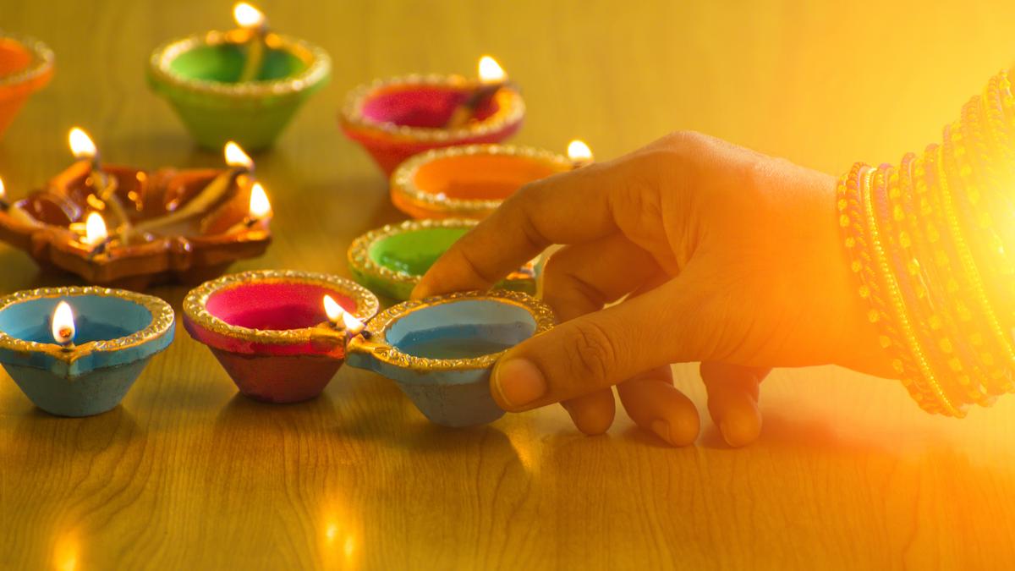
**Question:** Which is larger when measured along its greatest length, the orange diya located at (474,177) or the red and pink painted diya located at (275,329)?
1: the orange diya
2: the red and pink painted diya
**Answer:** 1

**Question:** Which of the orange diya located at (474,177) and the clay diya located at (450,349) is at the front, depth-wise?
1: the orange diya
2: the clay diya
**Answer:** 2

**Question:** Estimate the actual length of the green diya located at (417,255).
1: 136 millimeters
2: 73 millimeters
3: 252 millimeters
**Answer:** 2

